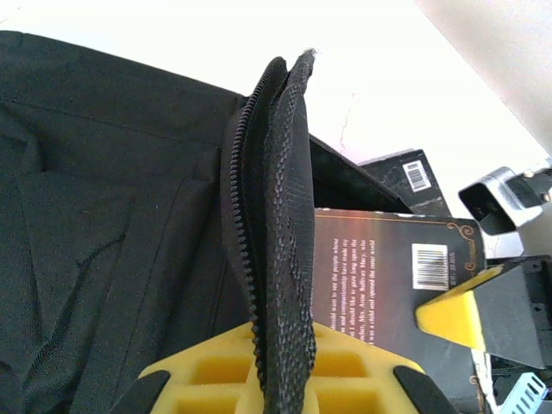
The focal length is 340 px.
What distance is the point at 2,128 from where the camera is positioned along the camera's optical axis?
339 mm

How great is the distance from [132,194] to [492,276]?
32.2 cm

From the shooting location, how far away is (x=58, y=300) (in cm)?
31.0

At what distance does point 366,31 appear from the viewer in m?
0.499

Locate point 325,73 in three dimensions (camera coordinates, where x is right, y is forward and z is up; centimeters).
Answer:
(6.7, 46.5, 18.1)

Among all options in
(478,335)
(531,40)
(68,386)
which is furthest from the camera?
(531,40)

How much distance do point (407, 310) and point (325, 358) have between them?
0.177m

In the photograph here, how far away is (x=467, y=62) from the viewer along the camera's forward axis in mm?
583

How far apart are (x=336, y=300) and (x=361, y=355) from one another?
16.7cm

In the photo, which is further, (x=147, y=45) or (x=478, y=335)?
(x=147, y=45)

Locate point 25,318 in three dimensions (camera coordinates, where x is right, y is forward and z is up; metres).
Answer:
(-0.227, 0.303, -0.103)

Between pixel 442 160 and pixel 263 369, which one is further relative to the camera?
pixel 442 160

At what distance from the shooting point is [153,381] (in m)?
0.061

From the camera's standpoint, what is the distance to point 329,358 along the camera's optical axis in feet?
0.237

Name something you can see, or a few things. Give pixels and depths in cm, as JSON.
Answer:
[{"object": "yellow-marked back cover", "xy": [388, 258], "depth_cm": 23.6}, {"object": "barcode", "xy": [412, 175], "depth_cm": 44.4}]

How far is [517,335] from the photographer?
0.196 metres

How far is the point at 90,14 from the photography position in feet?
1.333

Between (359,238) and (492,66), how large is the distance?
0.513 m
